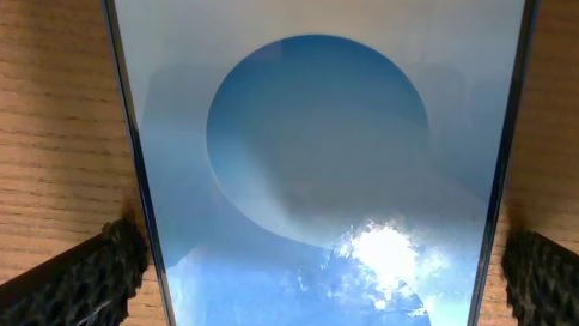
Which horizontal and vertical shift centers the end effector on the phone? [cm] Answer in JSON. Positive means left and down. -> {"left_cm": 0.0, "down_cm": -3.7}
